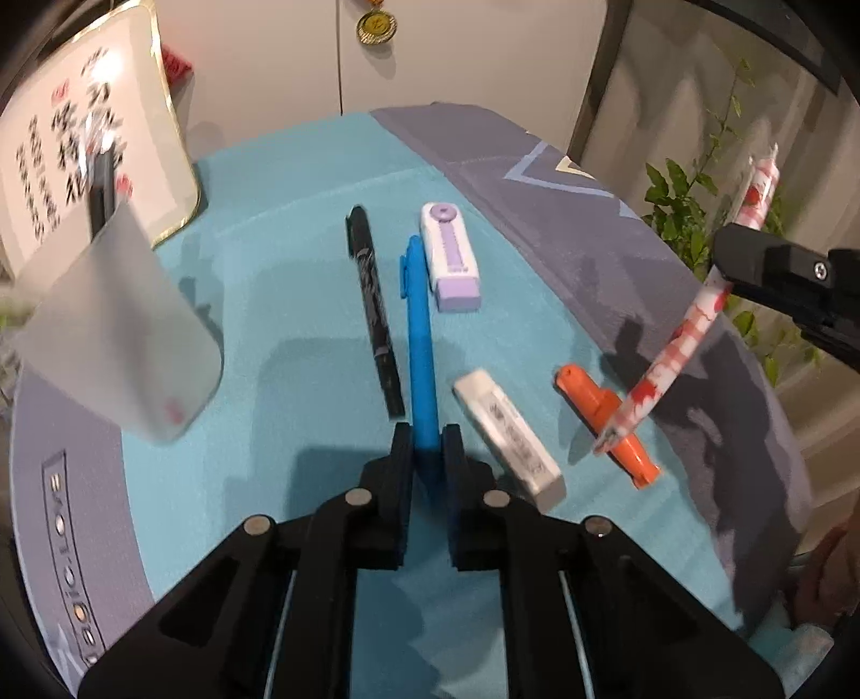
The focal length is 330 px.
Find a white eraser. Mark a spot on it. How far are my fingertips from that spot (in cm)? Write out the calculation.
Where the fingertips would meet: pixel (431, 436), depth: about 13.1 cm
White eraser: pixel (511, 436), depth: about 12.1 cm
Ahead = object depth - fingertip depth = 12.1 - 13.1 = -1.0 cm
Right of the fingertips: about 3.1 cm
Down from the fingertips: about -0.2 cm
Straight-line distance = sqrt(ahead^2 + right^2 + down^2) = sqrt((-1.0)^2 + 3.1^2 + (-0.2)^2) = 3.3 cm
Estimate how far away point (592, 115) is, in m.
0.59
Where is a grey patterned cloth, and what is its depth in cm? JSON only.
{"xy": [618, 258], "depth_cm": 19.9}
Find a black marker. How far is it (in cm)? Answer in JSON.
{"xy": [373, 308], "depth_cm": 15.4}
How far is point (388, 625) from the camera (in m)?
0.09
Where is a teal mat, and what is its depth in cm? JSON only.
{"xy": [300, 302], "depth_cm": 16.0}
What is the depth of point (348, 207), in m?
0.20
